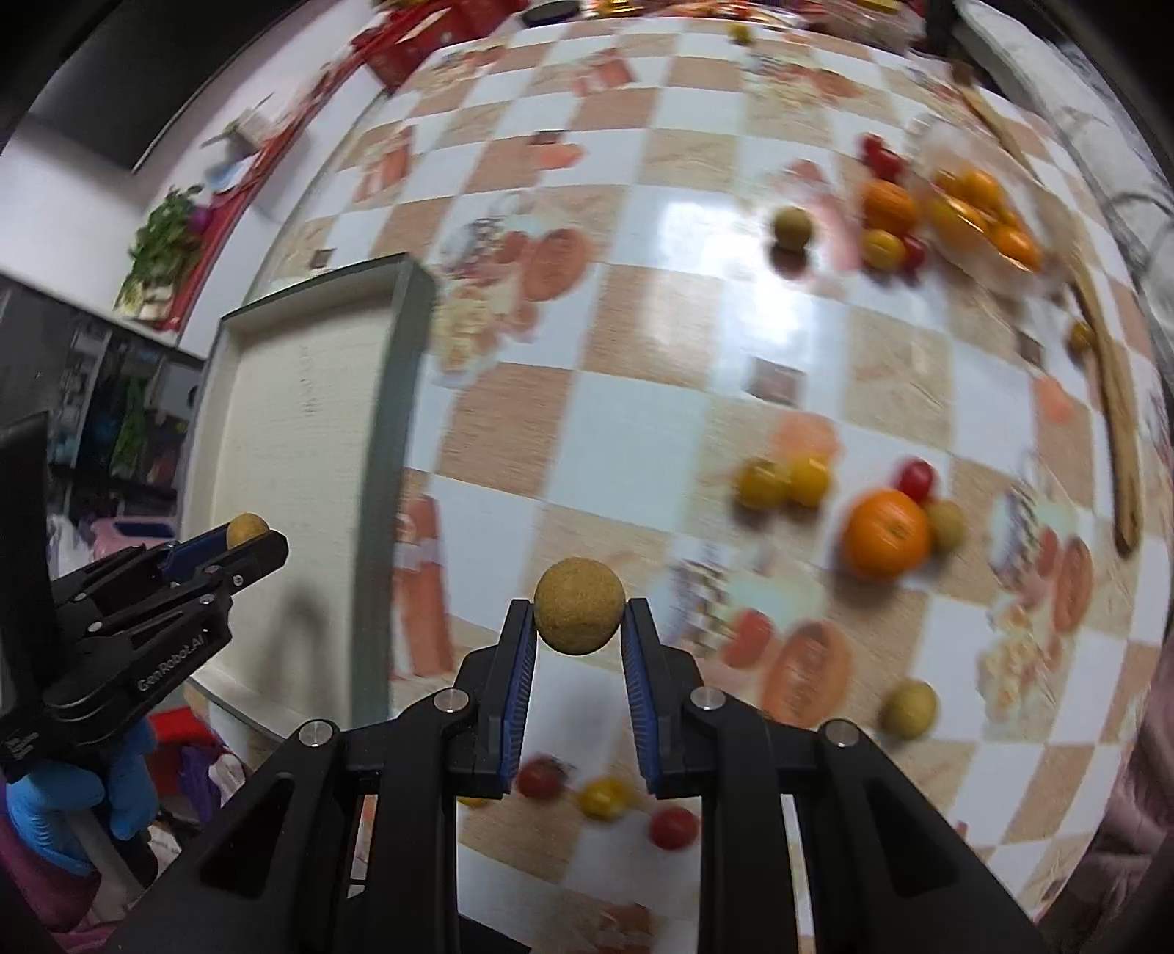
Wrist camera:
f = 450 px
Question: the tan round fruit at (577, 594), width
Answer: About 23 mm.

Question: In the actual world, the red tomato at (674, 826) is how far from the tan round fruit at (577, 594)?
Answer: About 134 mm.

